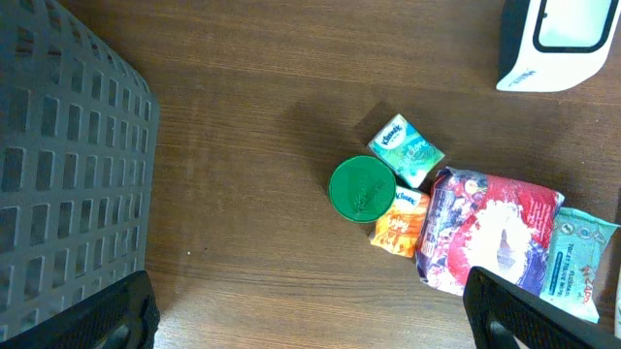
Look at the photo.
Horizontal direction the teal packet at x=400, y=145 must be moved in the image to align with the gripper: left.
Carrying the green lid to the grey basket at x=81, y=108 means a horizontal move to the left in the frame.
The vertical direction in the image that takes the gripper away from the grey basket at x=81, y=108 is down.
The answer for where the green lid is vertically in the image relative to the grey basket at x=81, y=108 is down.
